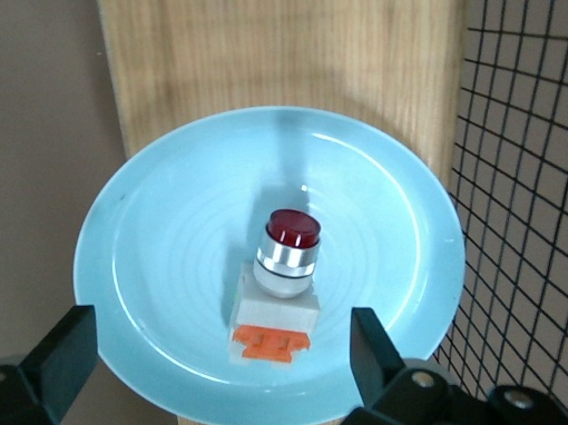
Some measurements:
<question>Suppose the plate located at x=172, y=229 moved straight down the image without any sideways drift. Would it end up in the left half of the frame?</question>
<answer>yes</answer>
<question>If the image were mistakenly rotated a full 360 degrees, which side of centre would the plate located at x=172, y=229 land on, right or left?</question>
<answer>left</answer>
